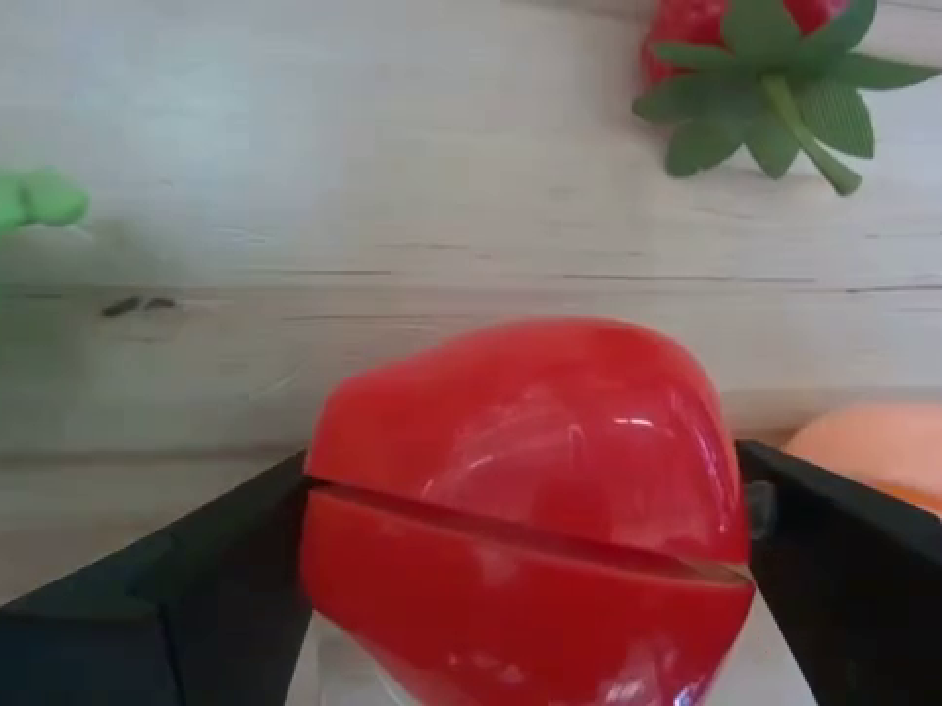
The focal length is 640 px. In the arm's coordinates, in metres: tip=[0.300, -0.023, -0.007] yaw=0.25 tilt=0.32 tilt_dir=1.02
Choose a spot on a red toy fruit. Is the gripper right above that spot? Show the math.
Red toy fruit: at (526, 499)
Spot straight below the gripper: (532, 466)
Error right in the picture ≈ -0.012 m
Error up in the picture ≈ 0.007 m, after correcting for the viewing angle (in raw pixels, the point is below the landing spot)
Picture right, in the arm's axes = (cos(yaw), sin(yaw)) = (cos(0.25), sin(0.25)) = (0.969, 0.247)
Picture up, in the arm's axes = (-sin(yaw), cos(yaw)) = (-0.247, 0.969)
Move = error right × picture right + error up × picture up = -0.012 × (0.969, 0.247) + 0.007 × (-0.247, 0.969) = (-0.013, 0.004) m
New position = tip + move = (0.300, -0.023) + (-0.013, 0.004) = (0.287, -0.019) m
Distance to move = √((-0.013)² + 0.004²) = 0.014 m
Lined up (within 0.02 m)? 0.014 < 0.02, so yes
